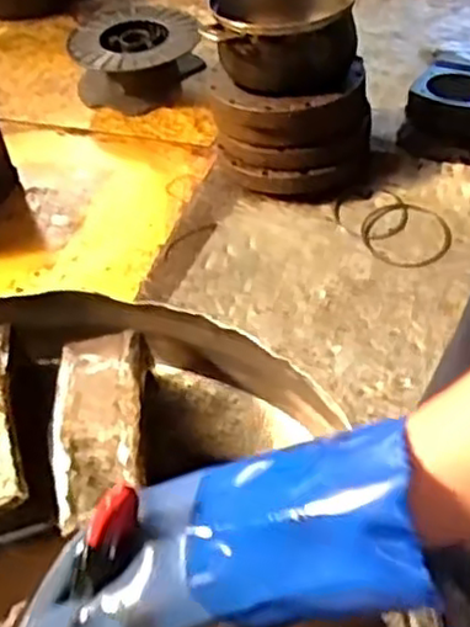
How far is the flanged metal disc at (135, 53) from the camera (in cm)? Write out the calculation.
Edge pixels: (72, 59), (202, 60)
Physical span ~ 21.7 cm
Span in the image = sqrt((202 - 72)**2 + (60 - 59)**2) = 130 px
Focal length ~ 820 px
Distance from the camera = focal length * physical span / span in the image = 820 * 21.7 / 130 = 136.9 cm
